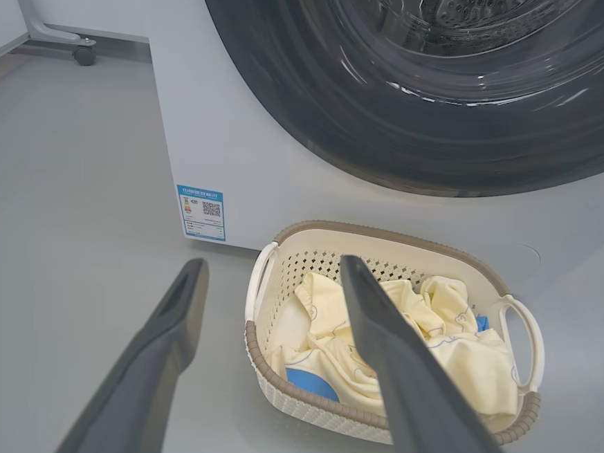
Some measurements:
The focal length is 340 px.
Question: Does the blue label located at (201, 212) measure less than 0.14 metres from side to side? (Y/N)
Answer: Y.

Question: Work out how far the basket located at (379, 236) is from the camera's viewpoint. Measure in m. Leave out the unit.
Answer: 0.422

Question: Given the washing machine door located at (447, 117) and the blue label located at (201, 212), return the one closer to the camera.
Answer: washing machine door

